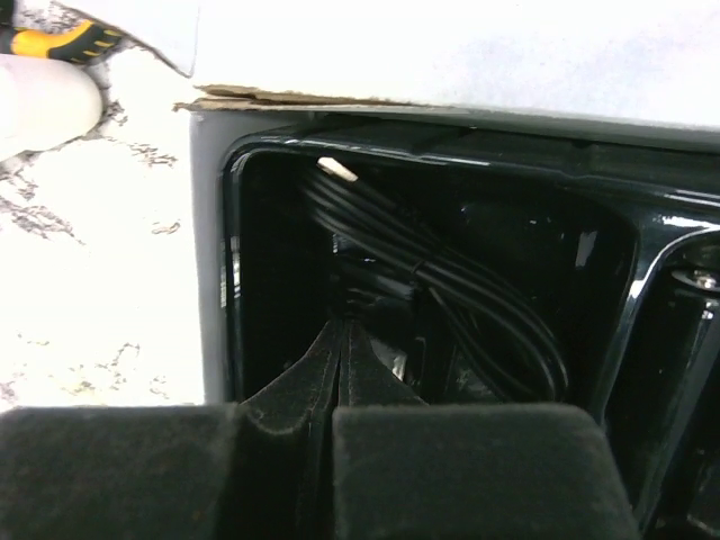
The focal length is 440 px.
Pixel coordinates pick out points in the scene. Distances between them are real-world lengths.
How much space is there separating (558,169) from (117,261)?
0.242 m

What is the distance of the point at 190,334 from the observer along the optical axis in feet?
0.786

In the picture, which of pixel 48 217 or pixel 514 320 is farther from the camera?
pixel 48 217

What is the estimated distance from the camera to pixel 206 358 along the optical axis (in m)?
0.142

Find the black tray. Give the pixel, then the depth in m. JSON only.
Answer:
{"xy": [231, 281], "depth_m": 0.132}

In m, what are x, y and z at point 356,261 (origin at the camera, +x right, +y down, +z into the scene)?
(-0.002, -0.004, 0.150)

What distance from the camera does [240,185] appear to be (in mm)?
121

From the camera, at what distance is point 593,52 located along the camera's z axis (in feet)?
0.248

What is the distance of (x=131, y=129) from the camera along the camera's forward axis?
0.703ft

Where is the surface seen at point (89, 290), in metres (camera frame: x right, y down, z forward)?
(-0.170, 0.011, 0.272)

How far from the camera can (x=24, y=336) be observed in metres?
0.329

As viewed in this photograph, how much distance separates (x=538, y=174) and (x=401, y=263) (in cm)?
5.2

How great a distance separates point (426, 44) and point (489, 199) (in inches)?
2.28

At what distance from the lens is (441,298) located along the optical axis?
13.2 cm

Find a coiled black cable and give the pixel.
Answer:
(450, 281)

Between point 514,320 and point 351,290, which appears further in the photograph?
point 351,290

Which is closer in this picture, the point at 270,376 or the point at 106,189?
the point at 270,376

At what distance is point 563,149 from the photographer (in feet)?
0.310

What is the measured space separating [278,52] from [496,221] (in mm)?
77
